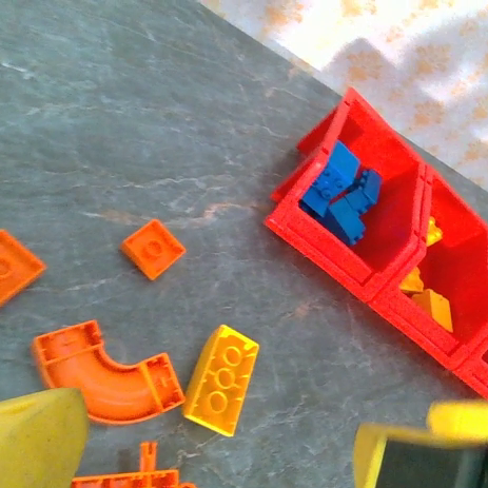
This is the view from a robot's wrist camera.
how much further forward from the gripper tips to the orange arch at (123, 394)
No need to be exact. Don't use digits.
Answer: Four inches.
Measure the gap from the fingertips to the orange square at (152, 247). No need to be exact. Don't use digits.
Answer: Nine inches.
